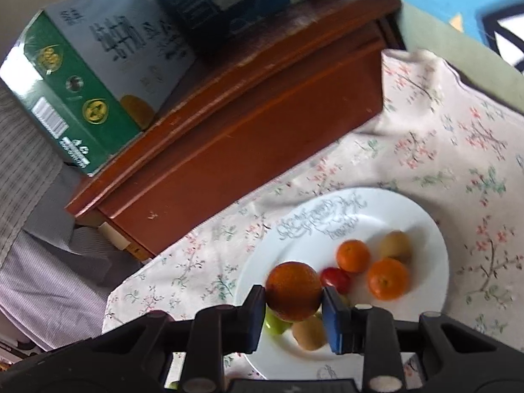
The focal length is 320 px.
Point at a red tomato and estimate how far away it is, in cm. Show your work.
Location: (334, 277)
Opposite edges: (321, 272), (350, 286)
Apparent span = √((350 - 321)² + (286 - 272)²) = 32 px
Physical span ≈ 2.8 cm
Distance from the camera = focal length × physical span / apparent span = 320 × 2.8 / 32 = 28.0 cm
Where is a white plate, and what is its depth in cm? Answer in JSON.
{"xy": [311, 233], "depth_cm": 32.6}
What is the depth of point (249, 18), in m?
0.448
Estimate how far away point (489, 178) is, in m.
0.246
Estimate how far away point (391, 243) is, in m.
0.243
